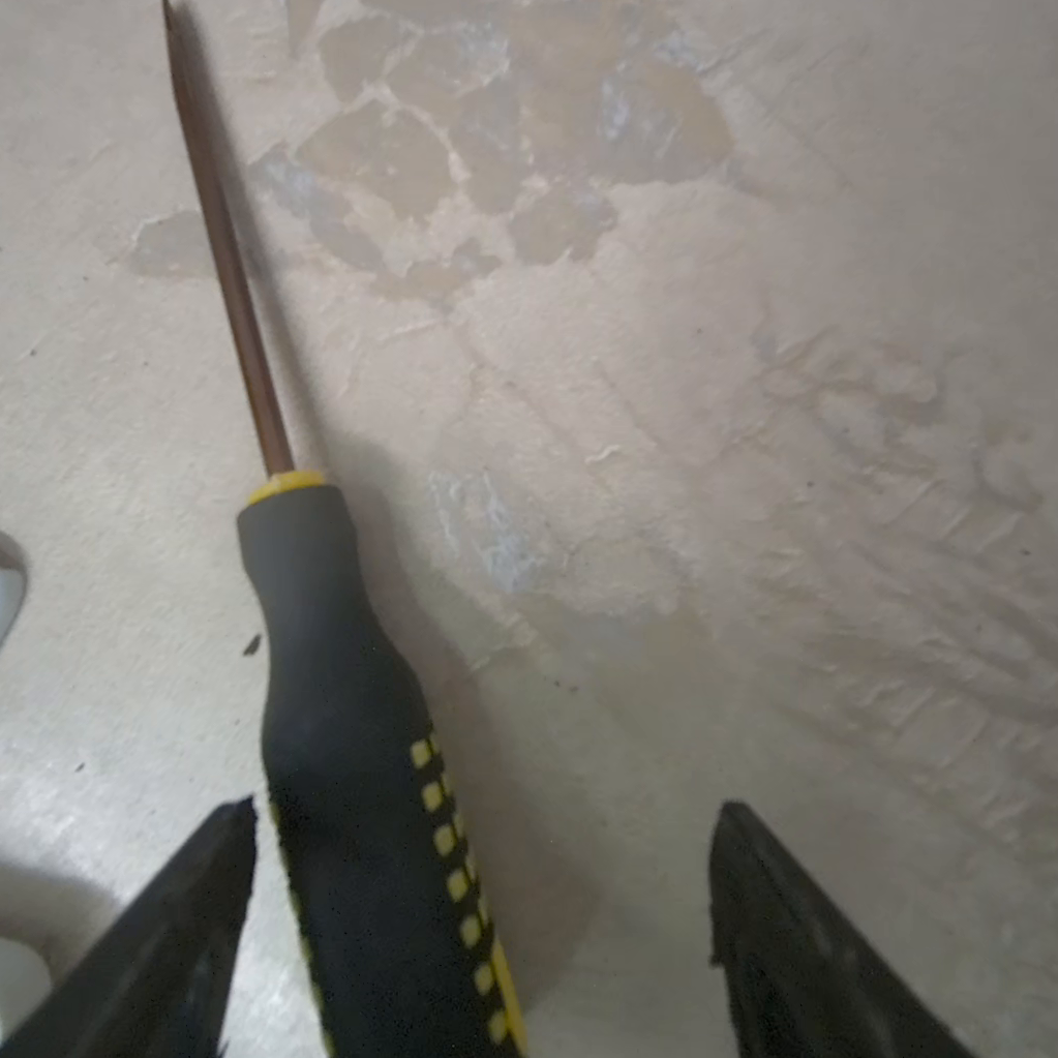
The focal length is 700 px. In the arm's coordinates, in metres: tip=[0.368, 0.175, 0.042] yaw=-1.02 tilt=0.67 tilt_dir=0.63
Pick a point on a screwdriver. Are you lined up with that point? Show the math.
Screwdriver: at (399, 937)
Where the gripper would land if it went straight down: (477, 836)
Gap right in the image ≈ -0.011 m
Gap up in the image ≈ -0.011 m
Image right, in the arm's axes = (cos(yaw), sin(yaw)) = (cos(-1.02), sin(-1.02)) = (0.523, -0.852)
Image up, in the arm's axes = (-sin(yaw), cos(yaw)) = (0.852, 0.523)
Move = gap right * image right + gap up * image up = -0.011 * (0.523, -0.852) + (-0.011) * (0.852, 0.523) = (-0.015, 0.004) m
Goal = tip + move = (0.368, 0.175) + (-0.015, 0.004) = (0.353, 0.179) m
Length of the move = sqrt((-0.015)^2 + 0.004^2) = 0.016 m
Lined up (within 0.02 m)? 0.016 < 0.02, so yes
